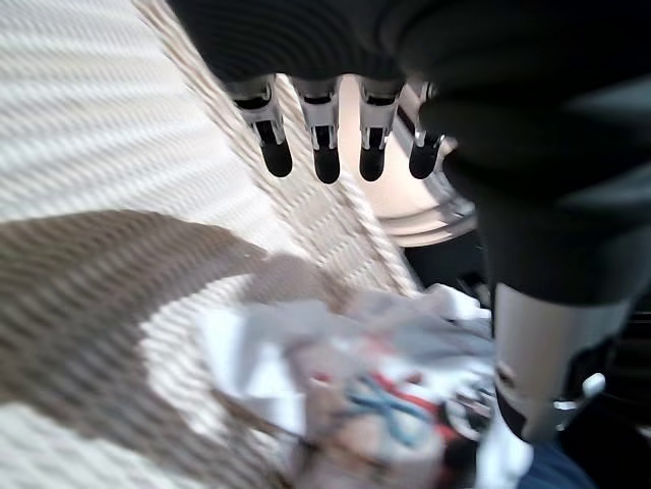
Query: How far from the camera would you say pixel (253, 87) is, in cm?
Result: Its depth is about 10.0 centimeters.
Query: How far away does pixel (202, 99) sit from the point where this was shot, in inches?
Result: Estimated at 9.0 inches.
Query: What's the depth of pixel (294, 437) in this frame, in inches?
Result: Depth: 6.7 inches.
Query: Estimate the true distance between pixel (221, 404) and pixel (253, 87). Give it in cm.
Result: Looks like 13.6 centimeters.
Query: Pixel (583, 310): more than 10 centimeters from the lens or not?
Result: no
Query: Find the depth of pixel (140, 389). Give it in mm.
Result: Roughly 126 millimeters from the viewpoint.
